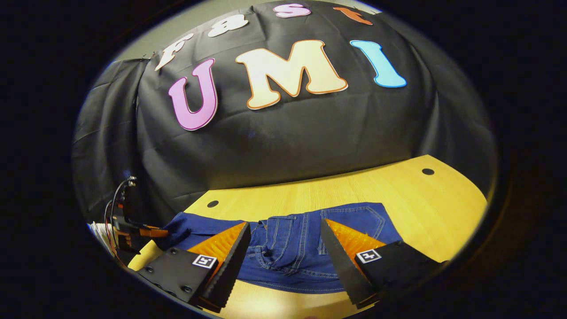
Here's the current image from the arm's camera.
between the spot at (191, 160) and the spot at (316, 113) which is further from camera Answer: the spot at (191, 160)
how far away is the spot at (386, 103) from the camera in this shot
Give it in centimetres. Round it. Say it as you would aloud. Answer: thirty-nine centimetres
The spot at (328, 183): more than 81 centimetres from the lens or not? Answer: no
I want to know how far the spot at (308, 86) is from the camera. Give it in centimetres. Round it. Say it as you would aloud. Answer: forty centimetres
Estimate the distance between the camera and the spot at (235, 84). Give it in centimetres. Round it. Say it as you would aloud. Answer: forty-two centimetres
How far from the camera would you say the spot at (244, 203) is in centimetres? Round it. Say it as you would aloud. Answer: forty-five centimetres
